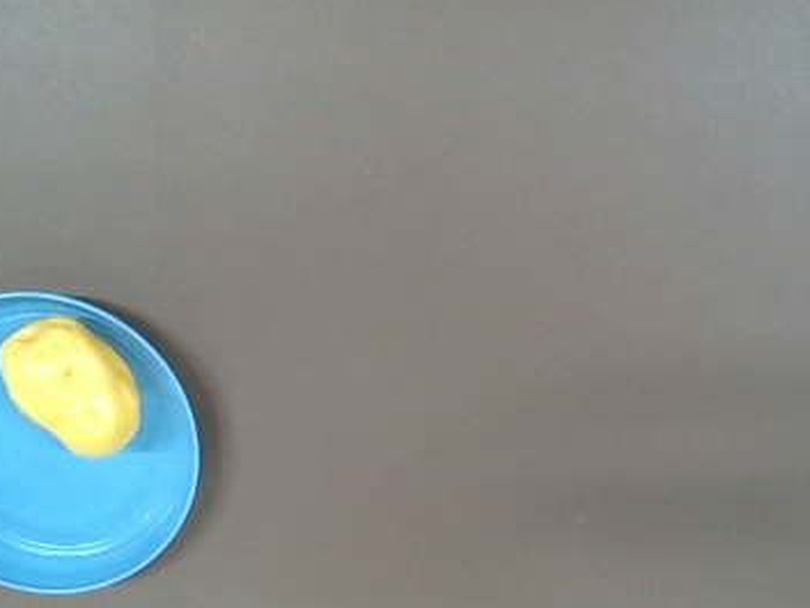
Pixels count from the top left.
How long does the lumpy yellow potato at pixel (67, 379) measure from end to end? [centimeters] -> It's about 8.9 cm long.
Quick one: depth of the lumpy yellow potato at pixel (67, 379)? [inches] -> Depth: 20.2 in.
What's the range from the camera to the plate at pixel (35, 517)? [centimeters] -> Its depth is about 57.8 cm.
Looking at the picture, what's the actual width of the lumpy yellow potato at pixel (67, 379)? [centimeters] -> Around 6.0 cm, I'd say.
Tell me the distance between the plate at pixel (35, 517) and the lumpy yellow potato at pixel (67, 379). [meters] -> roughly 0.122 m
